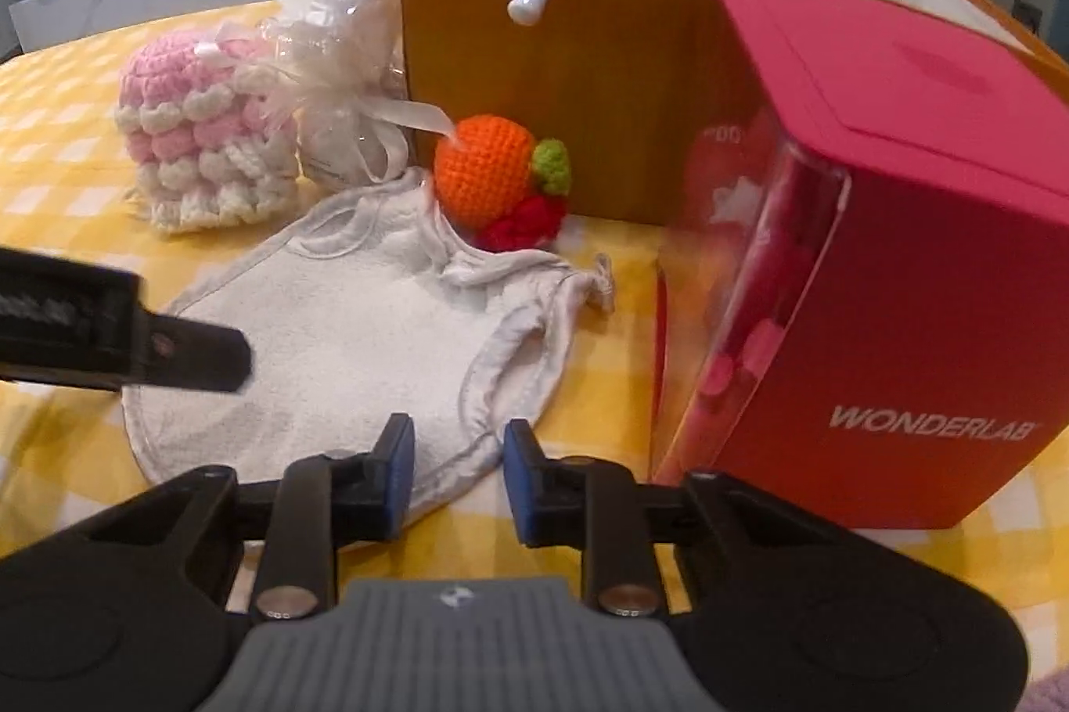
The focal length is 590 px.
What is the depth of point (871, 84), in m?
0.085
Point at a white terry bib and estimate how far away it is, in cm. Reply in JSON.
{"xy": [367, 311], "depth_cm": 20.3}
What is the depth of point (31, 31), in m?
1.772
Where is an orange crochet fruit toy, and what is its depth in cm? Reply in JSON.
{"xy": [484, 170], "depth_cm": 19.4}
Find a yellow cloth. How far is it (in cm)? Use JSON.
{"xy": [23, 163], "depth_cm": 32.8}
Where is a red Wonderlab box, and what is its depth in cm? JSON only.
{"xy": [876, 314], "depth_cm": 8.2}
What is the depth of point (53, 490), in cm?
15.6
